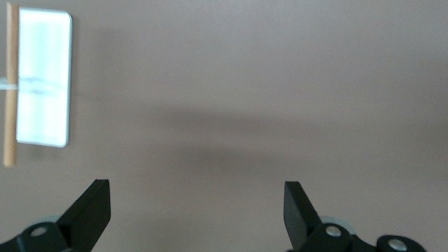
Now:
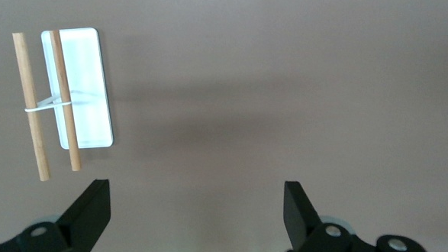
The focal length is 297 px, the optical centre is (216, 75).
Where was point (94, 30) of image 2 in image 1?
[68, 15]
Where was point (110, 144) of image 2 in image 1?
[63, 145]
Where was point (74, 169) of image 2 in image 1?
[6, 163]
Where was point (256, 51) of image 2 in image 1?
[241, 68]
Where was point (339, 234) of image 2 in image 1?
on the gripper
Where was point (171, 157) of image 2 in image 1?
[127, 172]
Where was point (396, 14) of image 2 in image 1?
[409, 51]
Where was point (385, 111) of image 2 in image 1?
[383, 163]
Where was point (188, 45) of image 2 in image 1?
[165, 48]
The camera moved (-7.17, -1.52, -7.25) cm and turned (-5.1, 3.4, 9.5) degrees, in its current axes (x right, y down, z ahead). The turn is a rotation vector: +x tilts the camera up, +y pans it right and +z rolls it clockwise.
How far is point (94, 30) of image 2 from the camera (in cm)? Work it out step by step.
Match in image 1: (68, 15)
Lens distortion: small
With the camera's turn undone = (68, 15) rotated by (5.1, -3.4, -9.5) degrees = (32, 13)
Parallax in x = 32 - 94 = -62 px
Pixels from centre = 32 - 216 = -184 px
Depth = (focal length * move right - pixels from centre * move ahead) / parallax = (297 * (-7.17) - (-184) * (-7.25)) / (-62) = (-2129.49 - 1334) / (-62) = -3463.49 / (-62) = 55.9 cm
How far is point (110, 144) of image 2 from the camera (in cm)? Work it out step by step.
Match in image 1: (63, 145)
Lens distortion: small
With the camera's turn undone = (63, 145) rotated by (5.1, -3.4, -9.5) degrees = (55, 145)
Parallax in x = 55 - 110 = -55 px
Pixels from centre = 55 - 216 = -161 px
Depth = (focal length * move right - pixels from centre * move ahead) / parallax = (297 * (-7.17) - (-161) * (-7.25)) / (-55) = (-2129.49 - 1167.25) / (-55) = -3296.74 / (-55) = 59.9 cm
